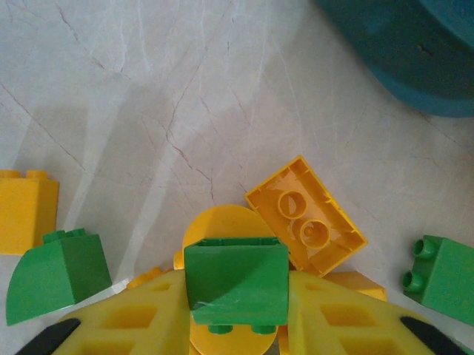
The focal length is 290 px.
What is the true 3D distance from the green brick @ (237, 277) to the upturned yellow brick @ (305, 222)? Roughly 2.0in.
For a 2in opening, is the green brick @ (237, 277) narrow enough? yes
